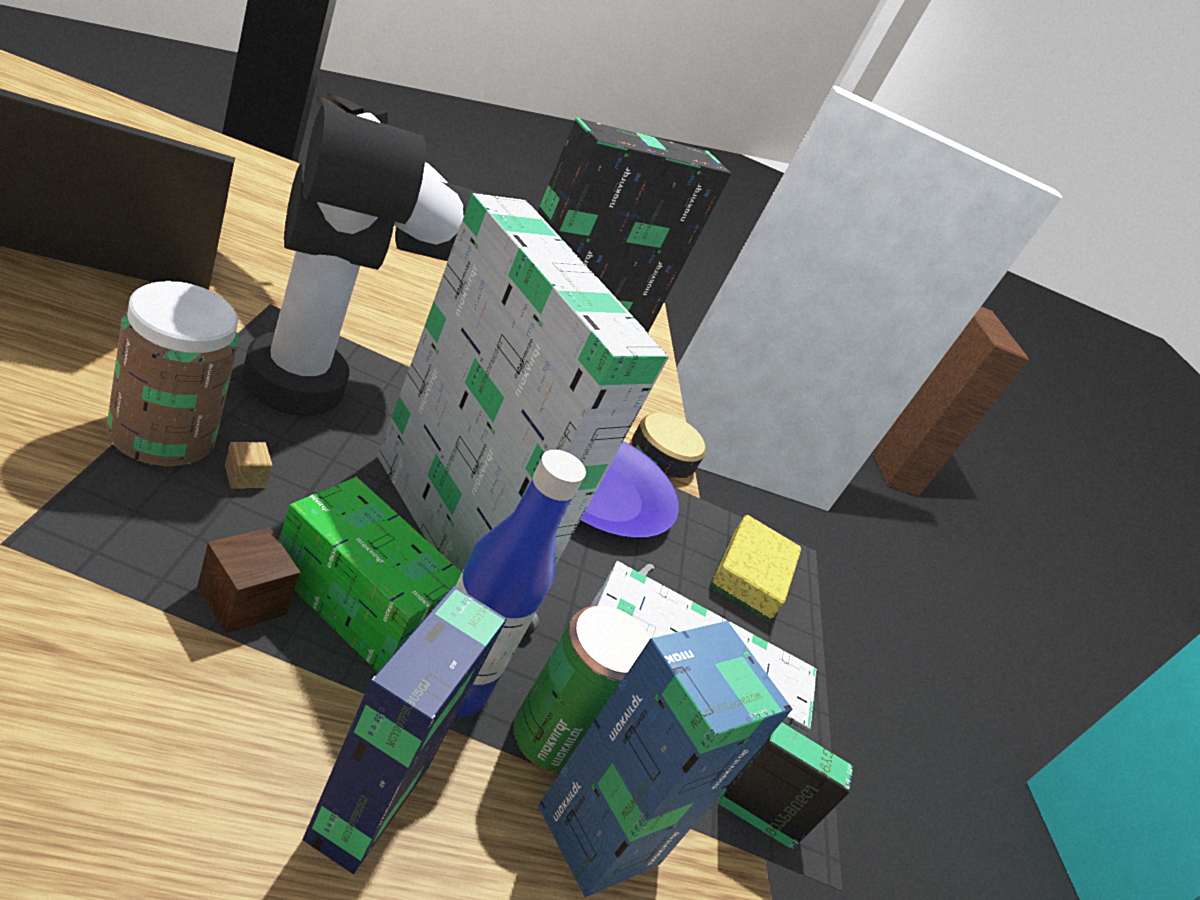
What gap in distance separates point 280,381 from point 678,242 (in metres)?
0.48

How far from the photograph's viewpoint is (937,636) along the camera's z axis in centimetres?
231.2

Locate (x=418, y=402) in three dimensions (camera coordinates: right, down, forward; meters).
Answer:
(-0.161, -0.042, 0.822)

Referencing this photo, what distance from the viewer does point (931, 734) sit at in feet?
6.60

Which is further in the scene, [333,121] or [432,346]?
[432,346]

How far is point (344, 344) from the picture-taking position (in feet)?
3.31

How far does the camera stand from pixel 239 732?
2.031 ft

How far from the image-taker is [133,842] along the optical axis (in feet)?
1.77

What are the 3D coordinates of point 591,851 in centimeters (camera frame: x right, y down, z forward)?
(-0.6, 26.9, 62.0)

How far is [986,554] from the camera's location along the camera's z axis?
2.75m

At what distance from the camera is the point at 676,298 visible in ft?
10.74

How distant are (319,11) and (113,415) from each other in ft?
3.94

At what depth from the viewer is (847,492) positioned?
8.839 feet

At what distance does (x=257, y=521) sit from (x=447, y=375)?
0.20m

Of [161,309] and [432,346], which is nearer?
[161,309]

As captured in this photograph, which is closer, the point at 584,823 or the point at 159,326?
the point at 584,823

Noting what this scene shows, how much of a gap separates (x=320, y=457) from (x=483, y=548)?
0.29 m
